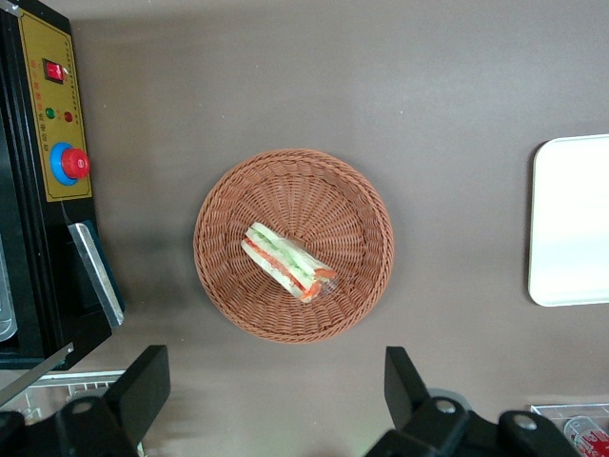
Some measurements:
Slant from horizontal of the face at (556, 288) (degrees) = 1
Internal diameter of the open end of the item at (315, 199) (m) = 0.28
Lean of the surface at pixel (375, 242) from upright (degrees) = 30
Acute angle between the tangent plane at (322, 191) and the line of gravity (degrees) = 87
